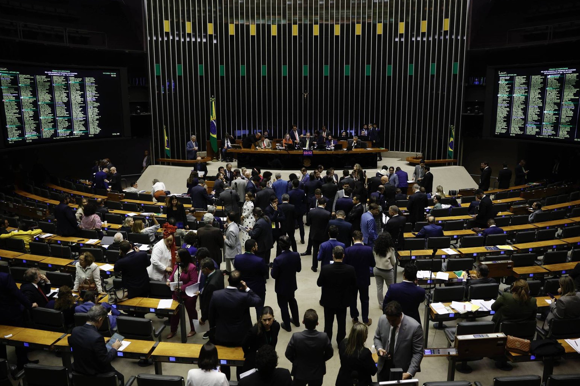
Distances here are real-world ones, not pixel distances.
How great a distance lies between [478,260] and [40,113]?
41.0ft

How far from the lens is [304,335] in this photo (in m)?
4.22

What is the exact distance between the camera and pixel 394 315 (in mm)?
4211

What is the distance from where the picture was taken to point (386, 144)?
1984 centimetres

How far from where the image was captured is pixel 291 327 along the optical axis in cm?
654

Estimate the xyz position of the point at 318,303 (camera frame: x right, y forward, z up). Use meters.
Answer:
(0.45, 7.34, -1.74)

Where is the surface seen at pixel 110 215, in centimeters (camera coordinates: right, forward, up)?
(-395, 1025, -50)

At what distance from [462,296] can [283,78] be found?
15032 mm

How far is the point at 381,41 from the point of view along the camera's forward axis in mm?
19132

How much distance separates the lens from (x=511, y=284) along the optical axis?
7329 mm

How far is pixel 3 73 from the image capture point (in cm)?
1246

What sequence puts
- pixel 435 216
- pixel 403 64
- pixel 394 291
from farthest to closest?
pixel 403 64 → pixel 435 216 → pixel 394 291

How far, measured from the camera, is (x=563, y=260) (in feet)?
25.4

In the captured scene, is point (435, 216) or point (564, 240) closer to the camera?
point (564, 240)

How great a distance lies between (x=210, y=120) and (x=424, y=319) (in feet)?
44.6

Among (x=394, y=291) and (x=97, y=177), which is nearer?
(x=394, y=291)

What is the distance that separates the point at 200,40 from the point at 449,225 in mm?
13492

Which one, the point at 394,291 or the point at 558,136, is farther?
the point at 558,136

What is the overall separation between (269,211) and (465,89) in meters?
13.1

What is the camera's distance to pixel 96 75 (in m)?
15.2

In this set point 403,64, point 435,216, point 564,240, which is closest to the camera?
point 564,240

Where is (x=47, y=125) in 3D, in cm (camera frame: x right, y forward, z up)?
(-720, 1390, 202)

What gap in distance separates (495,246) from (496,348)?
12.1 feet
